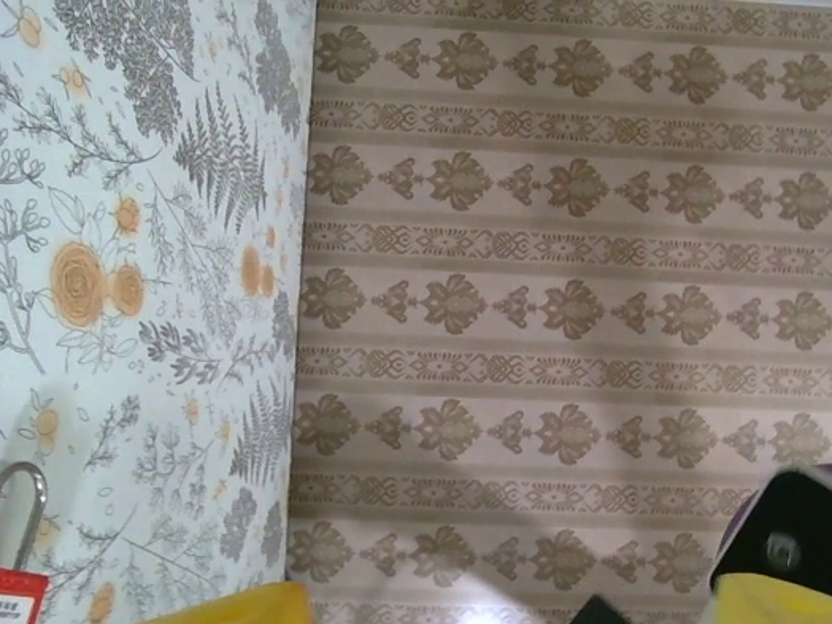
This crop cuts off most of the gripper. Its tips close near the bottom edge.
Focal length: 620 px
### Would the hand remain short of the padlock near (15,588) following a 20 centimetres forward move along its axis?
No.

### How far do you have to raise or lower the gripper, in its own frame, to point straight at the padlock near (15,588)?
Down by 0.096 metres.

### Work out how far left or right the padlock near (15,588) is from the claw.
Left by 0.183 metres.

